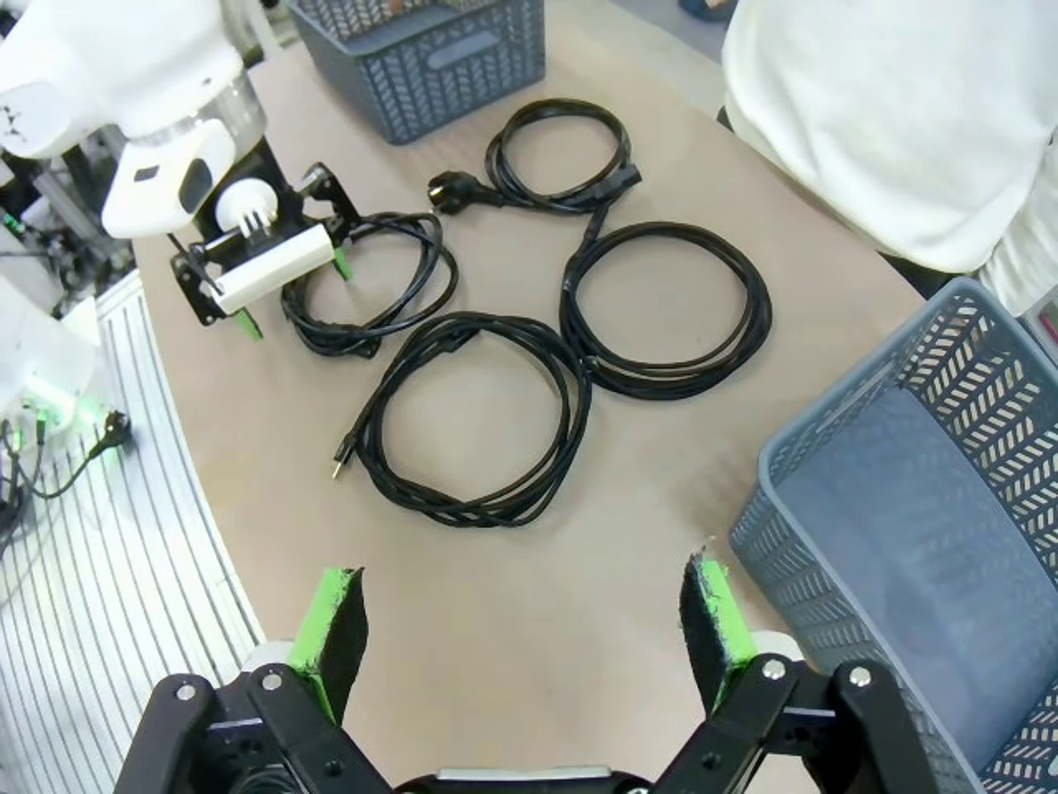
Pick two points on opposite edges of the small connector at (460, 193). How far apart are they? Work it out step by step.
Physical size ≈ 6.3 cm
Edges: (428, 193), (498, 193)
Apparent size = 498 - 428 = 70 px
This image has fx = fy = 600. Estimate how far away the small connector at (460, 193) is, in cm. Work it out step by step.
Distance from the camera = focal length × physical size / apparent size = 600 × 6.3 / 70 = 54.0 cm
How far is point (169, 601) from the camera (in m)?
0.545
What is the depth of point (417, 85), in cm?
52.6
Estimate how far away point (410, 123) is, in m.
0.561
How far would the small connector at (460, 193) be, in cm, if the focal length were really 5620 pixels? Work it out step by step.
Distance from the camera = focal length × physical size / apparent size = 5620 × 6.3 / 70 = 505.8 cm
